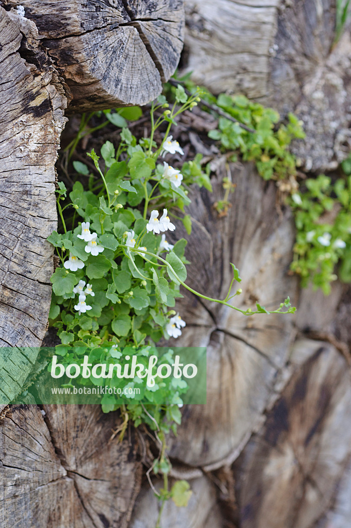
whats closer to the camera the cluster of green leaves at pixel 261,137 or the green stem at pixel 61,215 the green stem
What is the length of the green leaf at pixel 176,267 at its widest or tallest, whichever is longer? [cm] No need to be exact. about 2cm
